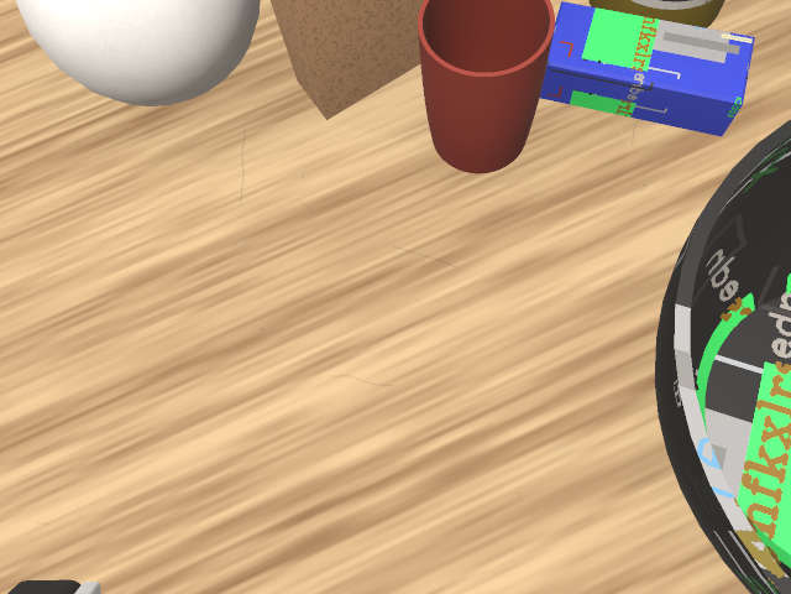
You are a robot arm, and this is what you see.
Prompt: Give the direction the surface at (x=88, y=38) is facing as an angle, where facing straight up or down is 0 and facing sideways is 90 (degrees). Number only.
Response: 63

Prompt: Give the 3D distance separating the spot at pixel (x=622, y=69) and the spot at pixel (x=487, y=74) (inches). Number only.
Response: 2.2

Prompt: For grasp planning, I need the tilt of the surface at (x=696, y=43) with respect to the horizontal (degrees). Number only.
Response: 0

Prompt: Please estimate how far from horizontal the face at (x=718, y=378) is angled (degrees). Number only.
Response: 0

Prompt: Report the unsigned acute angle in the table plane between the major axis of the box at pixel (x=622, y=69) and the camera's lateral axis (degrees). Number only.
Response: 18

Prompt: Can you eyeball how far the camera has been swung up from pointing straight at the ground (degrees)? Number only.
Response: 21

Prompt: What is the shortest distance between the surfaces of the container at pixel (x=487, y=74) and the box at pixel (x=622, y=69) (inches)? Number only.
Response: 0.2

